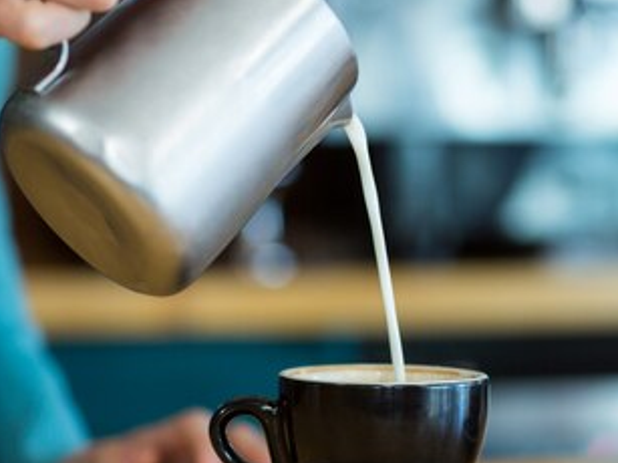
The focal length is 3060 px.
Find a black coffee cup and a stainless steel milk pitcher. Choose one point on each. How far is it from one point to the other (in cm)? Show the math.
Black coffee cup: at (367, 449), depth ≈ 113.7 cm
Stainless steel milk pitcher: at (182, 109), depth ≈ 110.7 cm
Difference across the image ≈ 14.1 cm
Depth difference = 113.7 − 110.7 = 3.0 cm
Distance = √(difference across the image² + depth difference²) = √(14.1² + 3.0²) = 14.4 cm
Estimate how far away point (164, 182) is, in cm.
110.3
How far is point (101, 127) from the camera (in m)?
1.088
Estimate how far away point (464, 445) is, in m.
1.154
